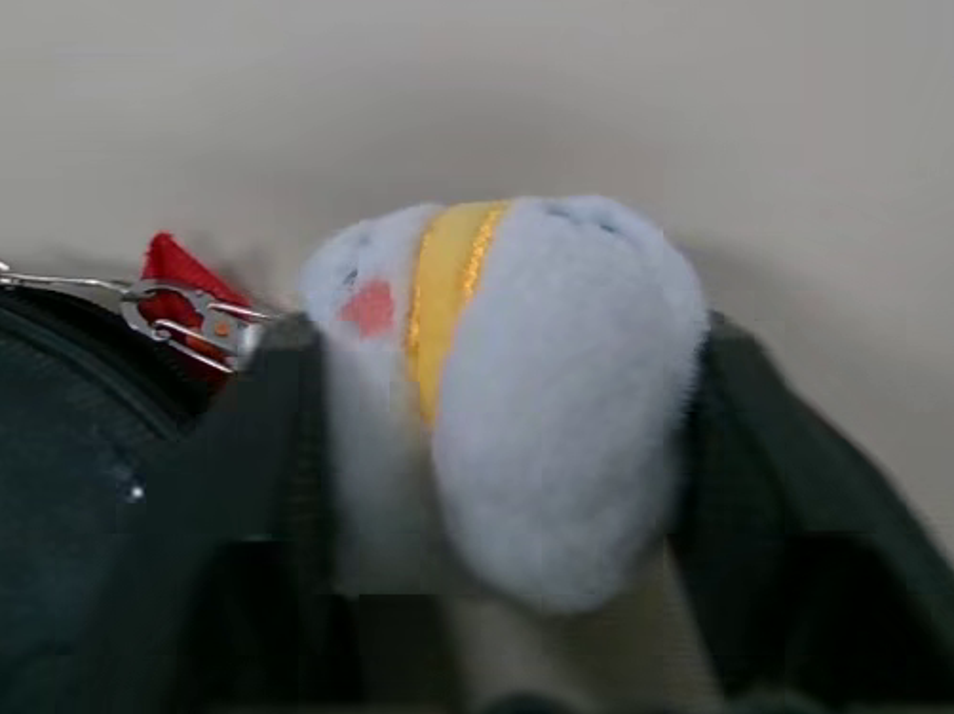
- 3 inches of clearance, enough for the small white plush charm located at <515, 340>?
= yes
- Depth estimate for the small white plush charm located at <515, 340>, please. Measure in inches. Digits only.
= 2.9
